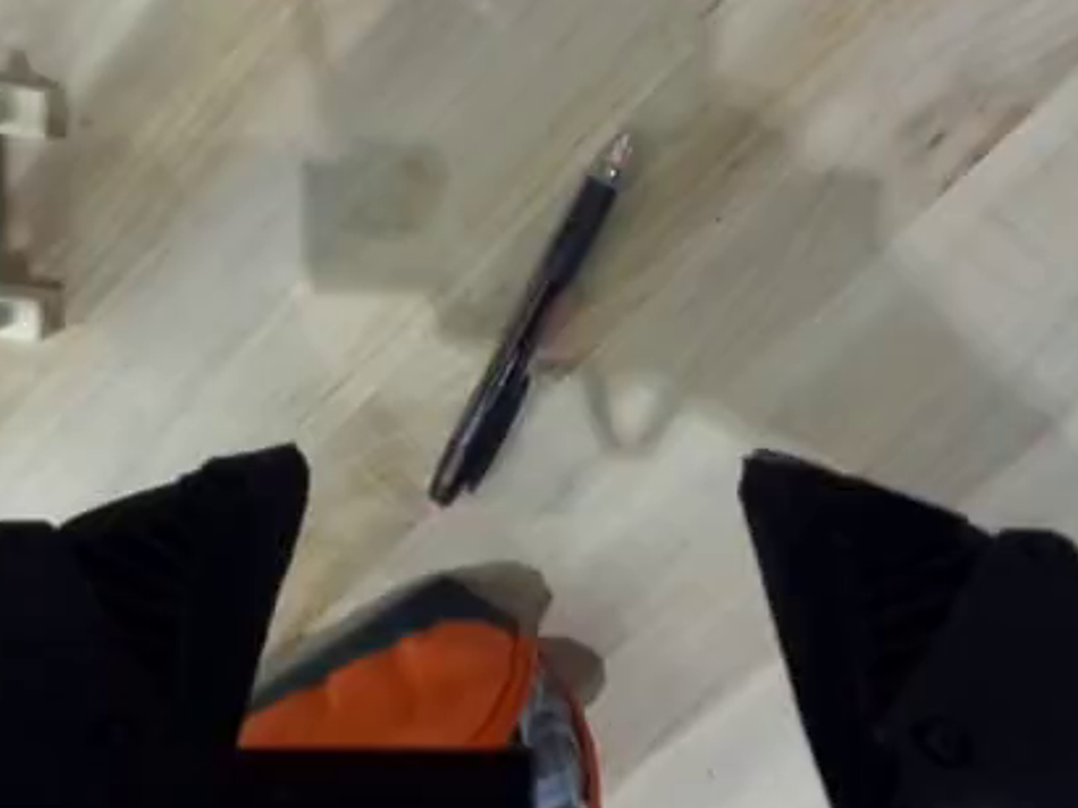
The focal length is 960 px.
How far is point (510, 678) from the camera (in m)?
0.31
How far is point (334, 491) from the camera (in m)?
0.36
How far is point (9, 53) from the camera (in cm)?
31.3
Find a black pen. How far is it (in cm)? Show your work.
Pixel: (502, 389)
Edge pixels: (445, 505), (629, 136)
Apparent size = sqrt((629 - 445)^2 + (505 - 136)^2) = 412 px
Actual size: about 14.4 cm
Distance = focal length * actual size / apparent size = 960 * 14.4 / 412 = 33.6 cm
